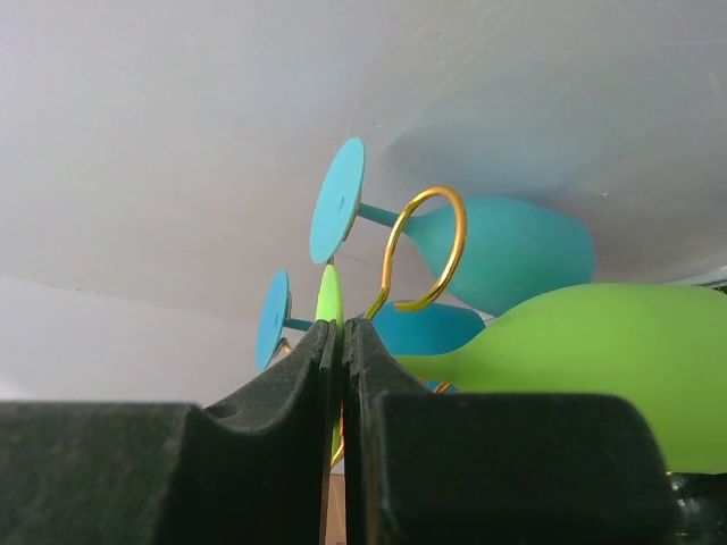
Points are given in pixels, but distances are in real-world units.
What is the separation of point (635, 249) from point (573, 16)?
9.12 inches

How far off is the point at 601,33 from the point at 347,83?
13.0cm

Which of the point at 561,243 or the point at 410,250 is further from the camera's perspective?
the point at 410,250

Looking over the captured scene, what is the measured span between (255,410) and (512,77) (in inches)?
8.92

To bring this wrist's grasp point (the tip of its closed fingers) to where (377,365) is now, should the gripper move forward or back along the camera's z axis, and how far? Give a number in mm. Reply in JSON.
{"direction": "back", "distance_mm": 51}

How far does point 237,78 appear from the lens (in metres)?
0.264

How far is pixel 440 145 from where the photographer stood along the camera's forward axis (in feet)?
0.958

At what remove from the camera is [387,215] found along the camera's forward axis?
0.264m

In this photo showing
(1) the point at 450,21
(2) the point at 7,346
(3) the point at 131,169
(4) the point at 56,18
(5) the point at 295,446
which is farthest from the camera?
(2) the point at 7,346

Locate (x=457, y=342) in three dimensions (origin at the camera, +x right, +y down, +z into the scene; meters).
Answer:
(0.069, 0.049, 0.333)

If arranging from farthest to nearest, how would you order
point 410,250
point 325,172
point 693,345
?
point 410,250 > point 325,172 > point 693,345

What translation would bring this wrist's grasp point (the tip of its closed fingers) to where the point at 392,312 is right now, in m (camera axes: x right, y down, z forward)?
(0.029, 0.010, 0.189)

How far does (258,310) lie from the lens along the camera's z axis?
2.431 feet

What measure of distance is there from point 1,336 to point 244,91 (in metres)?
0.649

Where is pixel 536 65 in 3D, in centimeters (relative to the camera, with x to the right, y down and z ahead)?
(8.7, -10.7, 22.4)

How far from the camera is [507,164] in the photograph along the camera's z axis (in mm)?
298

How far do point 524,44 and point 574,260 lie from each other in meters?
0.132

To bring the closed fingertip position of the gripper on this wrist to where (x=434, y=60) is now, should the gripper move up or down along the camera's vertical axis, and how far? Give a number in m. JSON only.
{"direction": "up", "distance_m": 0.129}

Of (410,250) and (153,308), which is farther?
(153,308)

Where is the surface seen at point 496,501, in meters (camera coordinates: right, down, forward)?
(0.009, 0.015, 0.029)

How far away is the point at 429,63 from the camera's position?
0.766ft

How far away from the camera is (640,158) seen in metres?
0.273

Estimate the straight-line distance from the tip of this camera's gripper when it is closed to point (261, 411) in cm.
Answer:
7.9

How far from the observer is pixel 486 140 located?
28.0cm

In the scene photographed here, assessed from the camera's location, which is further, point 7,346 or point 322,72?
point 7,346

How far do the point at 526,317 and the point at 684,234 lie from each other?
23.6cm

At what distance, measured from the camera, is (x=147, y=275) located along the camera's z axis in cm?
63.7
